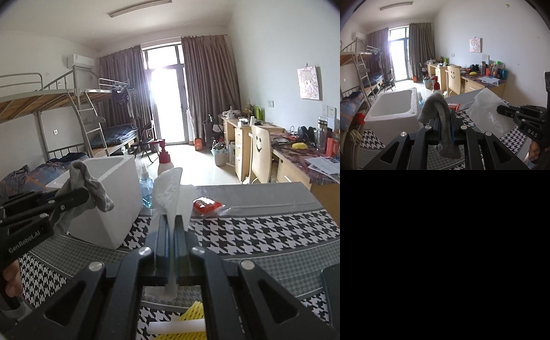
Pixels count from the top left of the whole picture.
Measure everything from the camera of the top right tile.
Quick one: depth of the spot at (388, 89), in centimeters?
The spot at (388, 89) is at a depth of 254.5 cm.

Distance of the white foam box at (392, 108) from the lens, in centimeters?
From the viewpoint of this photo, the white foam box at (392, 108) is 29.7 cm away.

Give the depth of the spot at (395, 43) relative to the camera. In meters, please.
The depth of the spot at (395, 43) is 2.682 m.

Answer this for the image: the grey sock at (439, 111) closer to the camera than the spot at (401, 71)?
yep

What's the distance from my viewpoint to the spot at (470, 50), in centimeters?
The camera sees the spot at (470, 50) at a depth of 151.3 cm.

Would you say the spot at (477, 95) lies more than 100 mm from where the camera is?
yep

